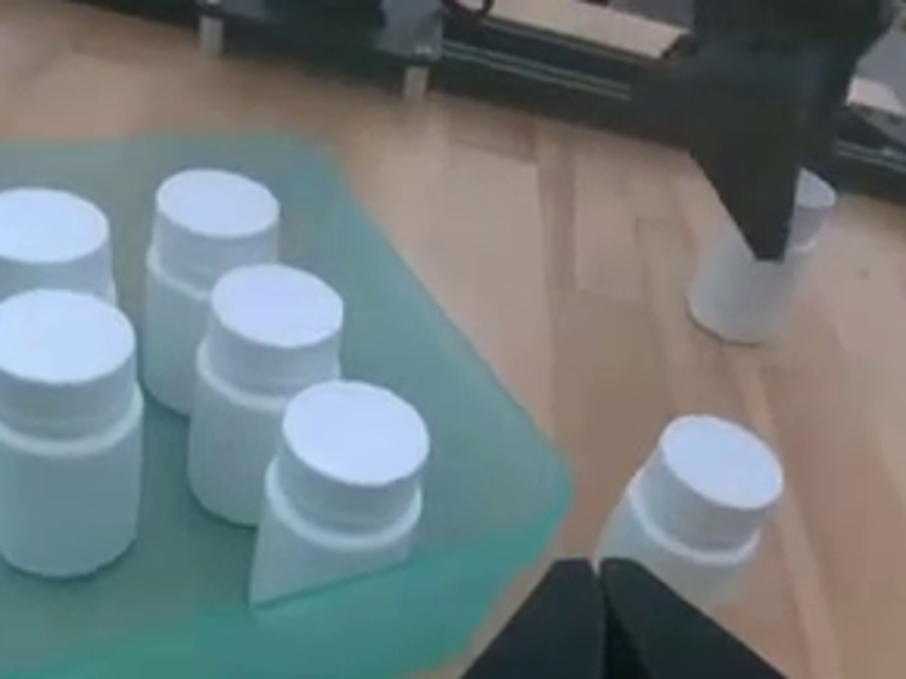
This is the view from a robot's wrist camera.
<question>In the image, which direction should the round white cap @ 353,431 be nudged to increase its distance from the bottle @ 54,403, right or left?
1. left
2. right</question>
<answer>2</answer>
<question>To push the round white cap @ 353,431 toward the bottle @ 54,403, should I put my hand on the right or left side of the round white cap @ 353,431, as seen from the camera?
1. right
2. left</question>
<answer>1</answer>
